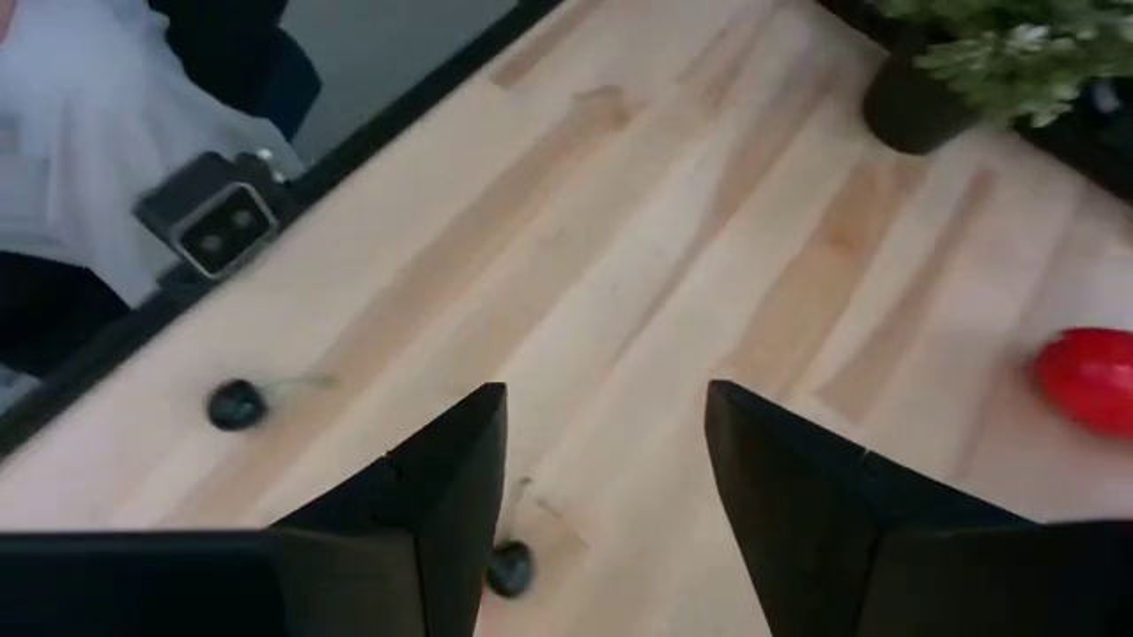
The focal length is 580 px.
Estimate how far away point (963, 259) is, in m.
0.37
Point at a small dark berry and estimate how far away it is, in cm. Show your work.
Pixel: (510, 567)
Endpoints: (510, 542), (510, 598)
Span in pixels = 598 - 542 = 56 px
Actual span: about 2.4 cm
Depth = focal length * actual span / span in pixels = 580 * 2.4 / 56 = 24.9 cm
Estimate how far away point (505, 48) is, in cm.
38.1
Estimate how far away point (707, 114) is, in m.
0.38
